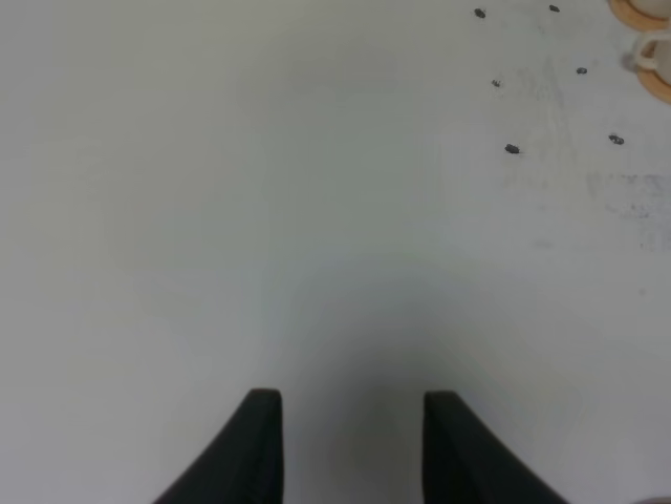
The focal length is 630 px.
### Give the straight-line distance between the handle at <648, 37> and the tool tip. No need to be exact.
Close to 40 cm.

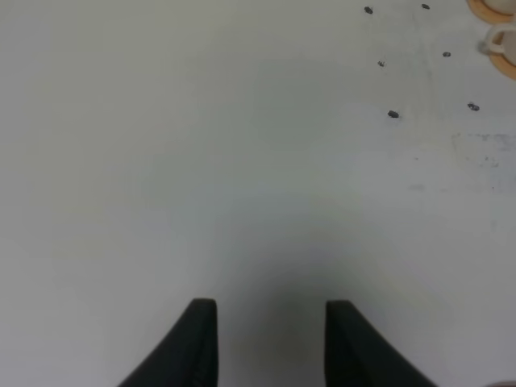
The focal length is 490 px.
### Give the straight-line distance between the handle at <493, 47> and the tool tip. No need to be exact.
Close to 42 cm.

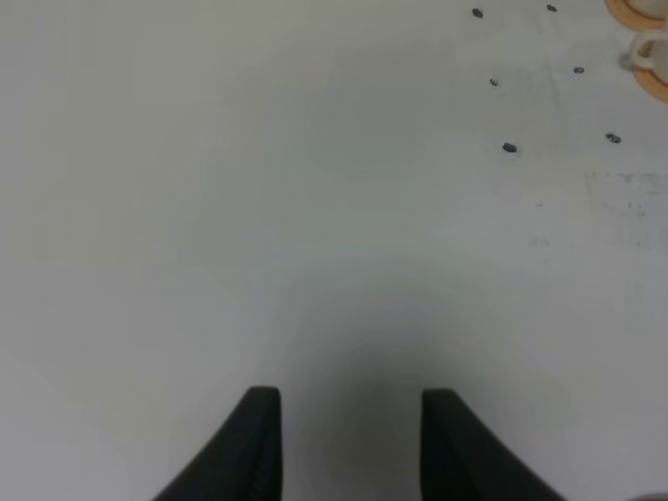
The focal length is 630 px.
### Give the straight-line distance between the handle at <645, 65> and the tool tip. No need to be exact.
Close to 42 cm.

